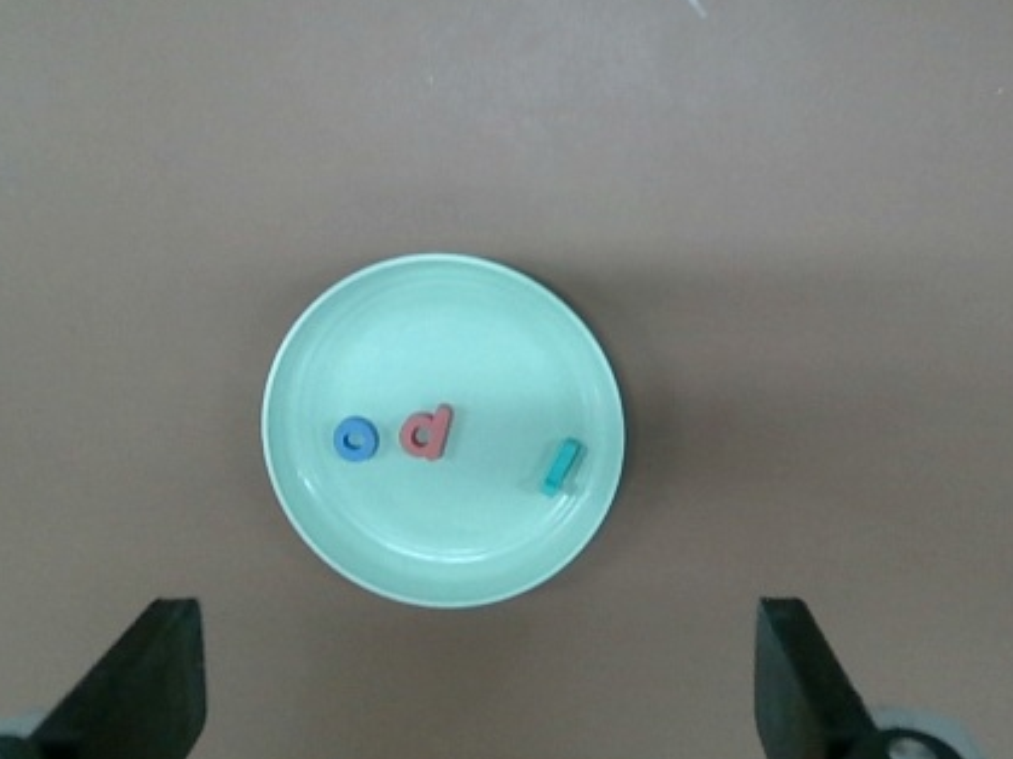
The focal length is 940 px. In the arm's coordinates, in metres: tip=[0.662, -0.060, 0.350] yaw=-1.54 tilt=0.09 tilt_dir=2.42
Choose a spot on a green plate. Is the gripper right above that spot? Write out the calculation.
Green plate: at (414, 337)
Going straight down, the gripper lands at: (564, 275)
Error right in the image ≈ -0.084 m
Error up in the image ≈ -0.033 m
Image right, in the arm's axes = (cos(yaw), sin(yaw)) = (cos(-1.54), sin(-1.54)) = (0.031, -1.000)
Image up, in the arm's axes = (-sin(yaw), cos(yaw)) = (1.000, 0.031)
Move = error right × image right + error up × image up = -0.084 × (0.031, -1.000) + (-0.033) × (1.000, 0.031) = (-0.036, 0.083) m
Target = tip + move = (0.662, -0.060) + (-0.036, 0.083) = (0.626, 0.023) m
Distance to move = √((-0.036)² + 0.083²) = 0.090 m
Lined up (within 0.02 m)? 0.090 ≥ 0.02, so no
